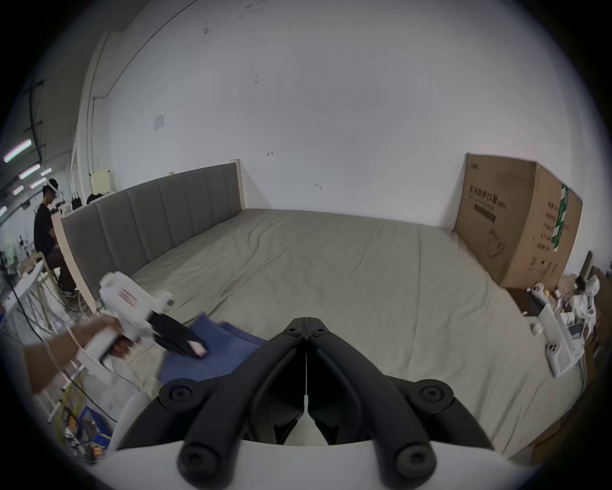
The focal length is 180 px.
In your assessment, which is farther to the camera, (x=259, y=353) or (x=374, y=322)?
(x=374, y=322)

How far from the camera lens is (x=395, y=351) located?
1.016ft

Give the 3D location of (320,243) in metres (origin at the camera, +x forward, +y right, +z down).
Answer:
(0.751, 0.059, -0.008)

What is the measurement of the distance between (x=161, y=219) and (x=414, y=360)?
41.12 inches

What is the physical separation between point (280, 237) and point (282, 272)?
0.886ft

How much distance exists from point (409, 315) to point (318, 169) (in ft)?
3.094

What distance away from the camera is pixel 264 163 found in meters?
1.138

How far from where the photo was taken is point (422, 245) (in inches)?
28.32

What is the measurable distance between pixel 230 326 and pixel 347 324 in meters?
0.270

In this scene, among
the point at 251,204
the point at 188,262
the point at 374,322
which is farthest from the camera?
the point at 251,204

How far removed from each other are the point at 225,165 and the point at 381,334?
47.92 inches

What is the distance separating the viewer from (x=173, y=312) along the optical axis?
15.44 inches

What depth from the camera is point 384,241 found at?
767mm

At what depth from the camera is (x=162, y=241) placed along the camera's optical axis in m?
0.692

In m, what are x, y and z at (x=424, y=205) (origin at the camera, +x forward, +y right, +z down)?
(0.939, 0.725, -0.246)

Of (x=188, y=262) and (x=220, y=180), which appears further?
(x=220, y=180)

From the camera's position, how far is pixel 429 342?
1.022ft

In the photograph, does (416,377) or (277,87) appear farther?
(277,87)

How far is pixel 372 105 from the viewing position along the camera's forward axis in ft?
2.552

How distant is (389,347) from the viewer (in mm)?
322

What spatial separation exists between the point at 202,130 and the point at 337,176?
3.826ft

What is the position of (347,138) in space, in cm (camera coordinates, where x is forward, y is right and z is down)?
(91.7, 23.9, -62.1)

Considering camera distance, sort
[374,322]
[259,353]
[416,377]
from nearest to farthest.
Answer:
[259,353] < [416,377] < [374,322]
